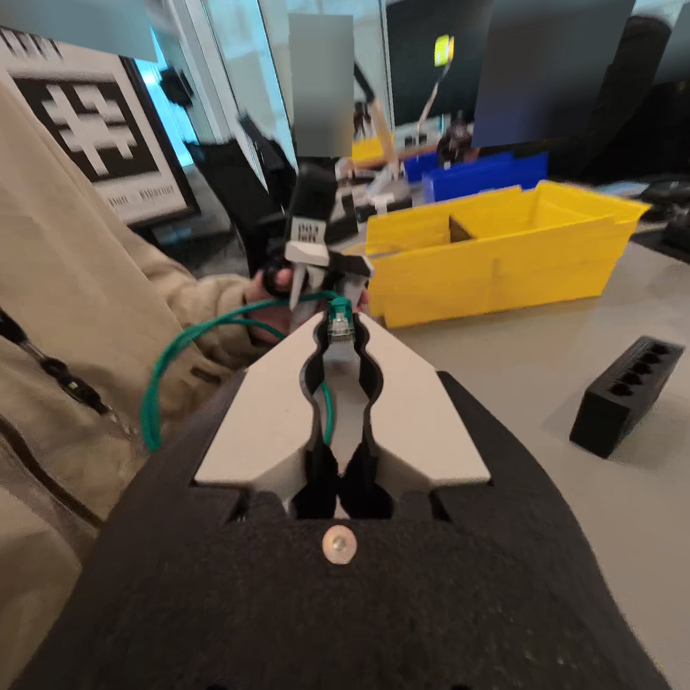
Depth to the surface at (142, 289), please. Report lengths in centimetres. 31.8 cm
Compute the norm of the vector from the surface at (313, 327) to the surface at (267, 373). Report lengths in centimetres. 3.2 cm
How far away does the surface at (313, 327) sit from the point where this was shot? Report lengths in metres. 0.119 m
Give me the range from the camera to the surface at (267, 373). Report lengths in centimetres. 9.5 cm
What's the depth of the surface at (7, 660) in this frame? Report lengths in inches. 6.9 in
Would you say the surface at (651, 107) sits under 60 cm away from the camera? Nope
